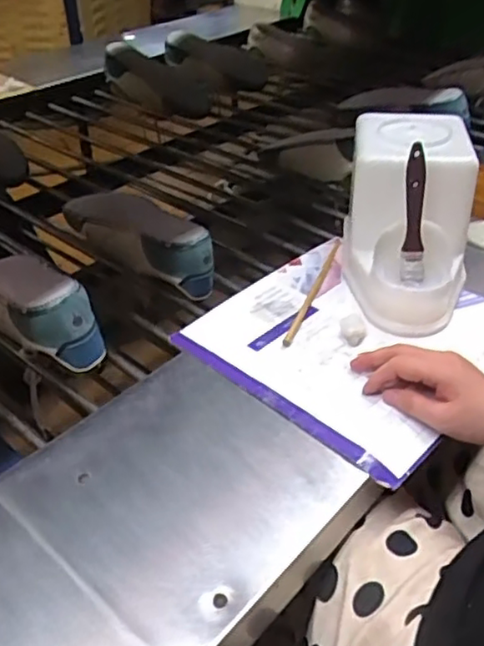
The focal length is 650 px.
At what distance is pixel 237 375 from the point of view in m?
0.658

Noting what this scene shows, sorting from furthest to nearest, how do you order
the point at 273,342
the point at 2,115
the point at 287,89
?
the point at 287,89
the point at 2,115
the point at 273,342

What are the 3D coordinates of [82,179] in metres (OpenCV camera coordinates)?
(-0.309, -0.279, 1.241)

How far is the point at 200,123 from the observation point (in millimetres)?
1506

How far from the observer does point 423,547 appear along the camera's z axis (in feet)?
1.802

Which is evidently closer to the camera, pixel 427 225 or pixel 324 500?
pixel 324 500

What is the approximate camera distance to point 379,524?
0.578m

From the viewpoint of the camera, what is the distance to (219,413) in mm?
629

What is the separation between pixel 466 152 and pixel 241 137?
1023 mm

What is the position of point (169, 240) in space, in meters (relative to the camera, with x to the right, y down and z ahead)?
(-0.090, -0.103, 0.808)

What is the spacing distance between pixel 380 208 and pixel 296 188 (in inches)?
20.72

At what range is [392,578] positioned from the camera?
0.524 metres

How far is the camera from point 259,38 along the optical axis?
1.871 metres

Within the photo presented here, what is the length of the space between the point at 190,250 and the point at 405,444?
0.366 m

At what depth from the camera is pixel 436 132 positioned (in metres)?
0.744

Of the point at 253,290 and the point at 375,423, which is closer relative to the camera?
the point at 375,423

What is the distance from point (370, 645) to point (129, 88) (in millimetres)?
1313

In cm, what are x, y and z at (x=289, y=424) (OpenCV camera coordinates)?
(4.3, 9.2, 60.1)

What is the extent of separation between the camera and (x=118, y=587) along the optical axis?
486 mm

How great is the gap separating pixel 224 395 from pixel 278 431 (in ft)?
0.239

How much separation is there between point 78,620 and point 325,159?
929mm

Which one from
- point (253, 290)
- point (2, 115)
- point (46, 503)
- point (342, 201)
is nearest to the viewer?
point (46, 503)

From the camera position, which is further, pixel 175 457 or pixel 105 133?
pixel 105 133
